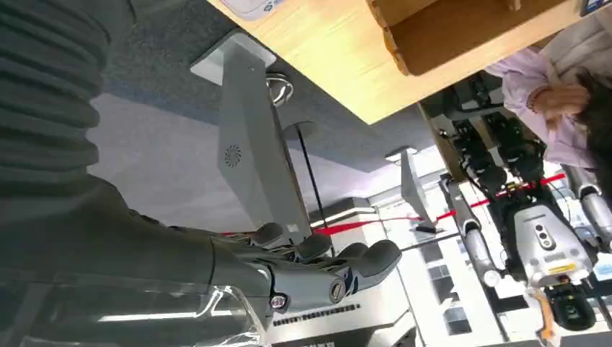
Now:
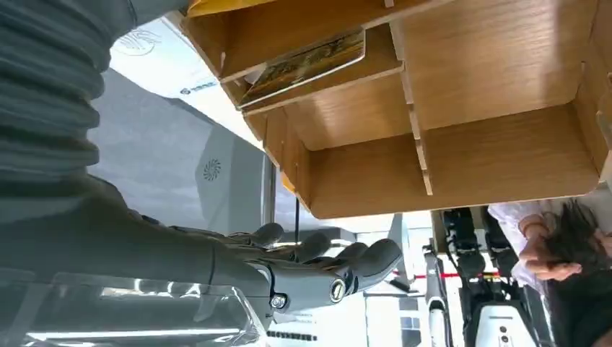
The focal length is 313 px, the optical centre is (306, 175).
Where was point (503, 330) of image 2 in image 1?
[539, 228]
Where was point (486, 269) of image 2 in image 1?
[507, 179]
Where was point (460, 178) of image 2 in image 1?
out of view
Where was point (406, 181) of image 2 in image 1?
[488, 13]
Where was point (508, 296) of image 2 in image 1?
[534, 199]
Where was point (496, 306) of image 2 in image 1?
[527, 209]
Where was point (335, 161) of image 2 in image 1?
[417, 26]
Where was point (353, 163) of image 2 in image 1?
[434, 20]
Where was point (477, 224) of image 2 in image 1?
[487, 142]
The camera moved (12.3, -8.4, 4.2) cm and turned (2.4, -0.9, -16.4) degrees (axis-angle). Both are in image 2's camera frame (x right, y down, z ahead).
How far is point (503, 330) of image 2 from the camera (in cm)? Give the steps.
Match in image 1: (539, 228)
Lens distortion: small
With the camera's turn undone = (539, 228) rotated by (-2.4, 0.9, 16.4) degrees = (523, 308)
Disparity in y = 308 - 330 = -22 px
Pixels from centre = 308 - 175 = 133 px
Depth = (focal length × move down - pixels from centre × move ahead) / disparity = (313 × (-8.4) - 133 × 4.2) / (-22) = (-2629.2 - 558.6) / (-22) = -3187.8 / (-22) = 144.9 cm
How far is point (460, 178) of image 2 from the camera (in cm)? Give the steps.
Match in image 1: out of view, so can't triangulate
Depth ≈ 21.7 cm
